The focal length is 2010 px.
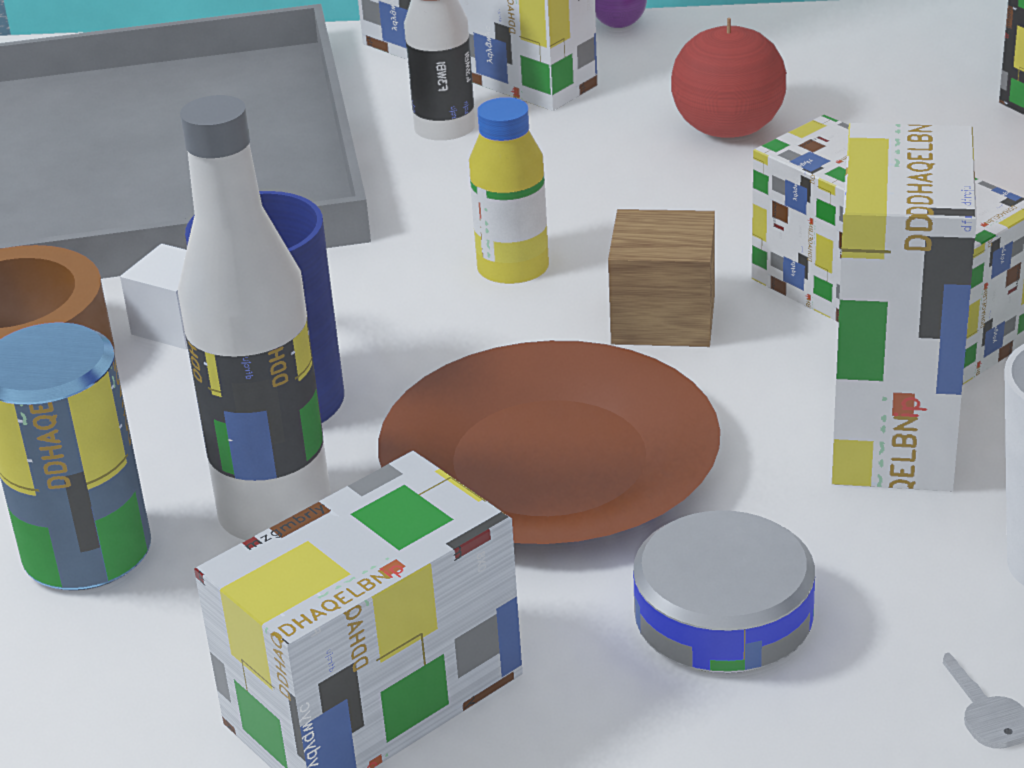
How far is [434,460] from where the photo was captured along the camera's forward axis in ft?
3.496

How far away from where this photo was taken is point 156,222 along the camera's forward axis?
1.303 m

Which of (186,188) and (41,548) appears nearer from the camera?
(41,548)

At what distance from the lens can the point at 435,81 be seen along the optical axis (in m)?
1.355

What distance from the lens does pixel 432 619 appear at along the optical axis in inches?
34.56

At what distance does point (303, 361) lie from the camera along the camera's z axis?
3.240ft

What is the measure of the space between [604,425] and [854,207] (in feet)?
0.675

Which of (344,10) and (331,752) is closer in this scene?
(331,752)

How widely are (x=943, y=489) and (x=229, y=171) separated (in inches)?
15.62

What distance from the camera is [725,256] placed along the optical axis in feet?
4.051

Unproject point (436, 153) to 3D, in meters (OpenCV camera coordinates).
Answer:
(-0.051, -0.156, 1.365)

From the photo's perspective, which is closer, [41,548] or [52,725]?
[52,725]

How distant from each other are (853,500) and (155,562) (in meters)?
0.357

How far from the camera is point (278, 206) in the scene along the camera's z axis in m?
1.102

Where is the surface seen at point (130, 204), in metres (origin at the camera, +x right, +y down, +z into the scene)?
(-0.251, -0.118, 1.324)

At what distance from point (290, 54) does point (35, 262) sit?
0.377 metres

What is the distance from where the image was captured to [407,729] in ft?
2.946

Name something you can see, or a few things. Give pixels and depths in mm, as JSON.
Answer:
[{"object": "key", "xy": [988, 712], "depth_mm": 896}]
